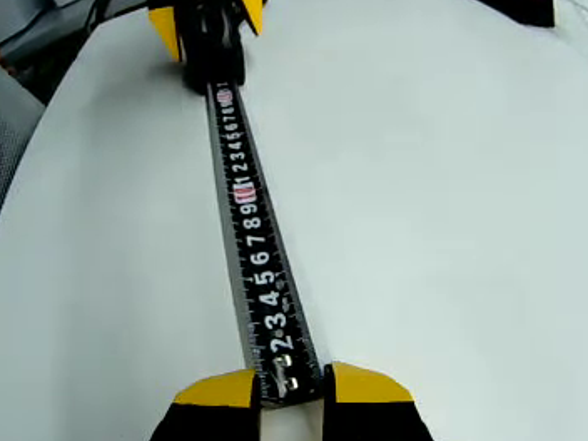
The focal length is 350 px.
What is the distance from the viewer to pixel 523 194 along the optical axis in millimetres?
176

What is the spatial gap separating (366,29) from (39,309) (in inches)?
14.69

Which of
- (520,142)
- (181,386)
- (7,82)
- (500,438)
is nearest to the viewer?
(500,438)

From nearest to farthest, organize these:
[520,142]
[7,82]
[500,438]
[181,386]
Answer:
1. [500,438]
2. [181,386]
3. [520,142]
4. [7,82]

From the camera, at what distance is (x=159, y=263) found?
17.5cm

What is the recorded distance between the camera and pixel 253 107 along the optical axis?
25.0cm

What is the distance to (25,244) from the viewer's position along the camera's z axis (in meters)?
0.192

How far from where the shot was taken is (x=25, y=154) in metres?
0.259

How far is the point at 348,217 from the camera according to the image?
0.182m

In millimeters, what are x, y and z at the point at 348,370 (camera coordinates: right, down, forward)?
(16, 45, 99)

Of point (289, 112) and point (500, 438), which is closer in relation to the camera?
point (500, 438)

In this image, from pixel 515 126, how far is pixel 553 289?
131mm

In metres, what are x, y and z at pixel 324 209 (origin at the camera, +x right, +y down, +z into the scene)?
(0.016, -0.006, 0.186)

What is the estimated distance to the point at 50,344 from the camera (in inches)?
5.80

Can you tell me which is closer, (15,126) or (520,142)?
(520,142)

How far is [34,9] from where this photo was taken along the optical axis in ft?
3.068

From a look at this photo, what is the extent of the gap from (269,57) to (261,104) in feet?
0.256

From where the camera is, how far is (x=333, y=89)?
0.838 ft

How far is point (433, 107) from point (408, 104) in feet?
0.061

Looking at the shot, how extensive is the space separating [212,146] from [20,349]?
0.177 metres

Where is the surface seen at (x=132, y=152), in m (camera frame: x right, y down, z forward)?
(-0.117, -0.048, 0.235)

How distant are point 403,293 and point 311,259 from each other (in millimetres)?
46

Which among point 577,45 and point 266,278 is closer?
point 266,278
